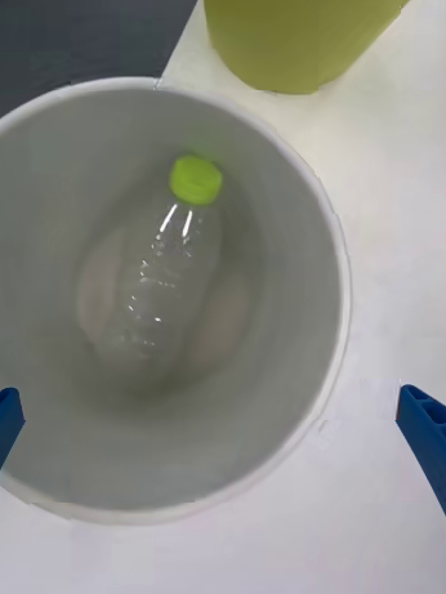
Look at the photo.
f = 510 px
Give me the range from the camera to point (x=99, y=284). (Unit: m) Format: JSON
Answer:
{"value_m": 0.458}
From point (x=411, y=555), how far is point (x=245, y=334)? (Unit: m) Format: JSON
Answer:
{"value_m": 0.250}
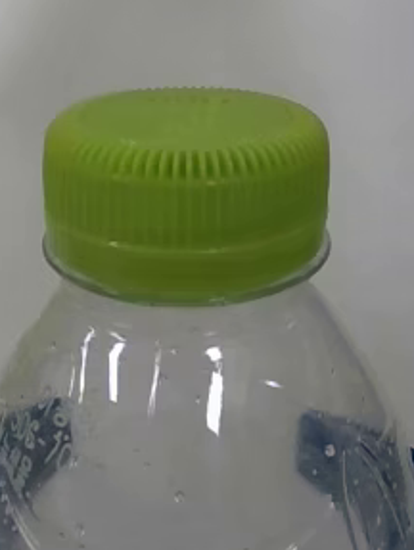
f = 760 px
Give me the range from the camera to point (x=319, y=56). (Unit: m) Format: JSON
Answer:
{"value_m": 0.456}
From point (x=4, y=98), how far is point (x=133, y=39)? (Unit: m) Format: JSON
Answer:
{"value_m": 0.094}
